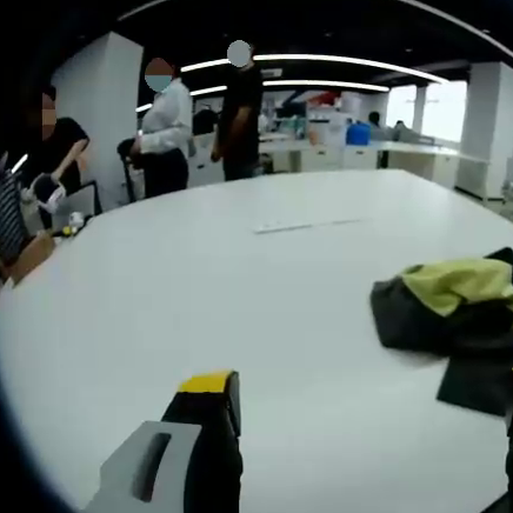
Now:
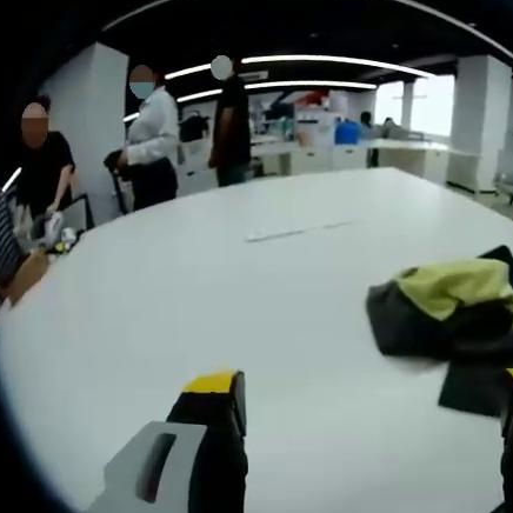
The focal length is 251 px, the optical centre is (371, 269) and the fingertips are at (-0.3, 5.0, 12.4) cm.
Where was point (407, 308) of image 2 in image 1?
[411, 303]
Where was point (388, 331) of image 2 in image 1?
[391, 325]
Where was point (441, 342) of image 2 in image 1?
[443, 338]
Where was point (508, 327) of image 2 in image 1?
[510, 326]
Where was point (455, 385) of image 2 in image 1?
[456, 381]
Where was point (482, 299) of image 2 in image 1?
[485, 298]
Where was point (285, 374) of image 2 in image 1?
[286, 366]
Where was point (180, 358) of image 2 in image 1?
[182, 349]
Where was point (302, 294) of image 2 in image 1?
[308, 287]
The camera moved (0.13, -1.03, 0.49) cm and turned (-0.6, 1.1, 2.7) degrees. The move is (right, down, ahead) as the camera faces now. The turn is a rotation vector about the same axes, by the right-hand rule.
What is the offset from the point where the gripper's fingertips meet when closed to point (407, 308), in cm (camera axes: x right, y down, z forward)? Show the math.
Match in image 1: (411, 303)
Lens distortion: small
Without the rotation = (411, 303) rotated by (0.6, -1.1, -2.7) degrees = (408, 298)
Parallax in y = 298 - 308 = -10 px
Pixels from centre = 298 - 269 = 29 px
Depth = (focal length × move down - pixels from centre × move ahead) / parallax = (251 × (-1.03) - 29 × 0.49) / (-10) = (-258.53 - 14.21) / (-10) = -272.74 / (-10) = 27.3 cm
Right of the camera ≈ 4.0 cm
Down from the camera ≈ 4.4 cm
Offset = (right, down, depth) - fingertips = (4.0, 4.4, 27.3) - (-0.3, 5.0, 12.4) = (4.3, -0.6, 14.9) cm
Would closing now pinch that exact spot? no
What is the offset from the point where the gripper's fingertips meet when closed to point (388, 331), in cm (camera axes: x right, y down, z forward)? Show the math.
Match in image 1: (391, 325)
Lens distortion: small
Without the rotation = (391, 325) rotated by (0.6, -1.1, -2.7) degrees = (389, 321)
Parallax in y = 321 - 331 = -10 px
Pixels from centre = 321 - 269 = 52 px
Depth = (focal length × move down - pixels from centre × move ahead) / parallax = (251 × (-1.03) - 52 × 0.49) / (-10) = (-258.53 - 25.48) / (-10) = -284.01 / (-10) = 28.4 cm
Right of the camera ≈ 2.0 cm
Down from the camera ≈ 7.2 cm
Offset = (right, down, depth) - fingertips = (2.0, 7.2, 28.4) - (-0.3, 5.0, 12.4) = (2.3, 2.2, 16.0) cm
Would closing now pinch that exact spot? no
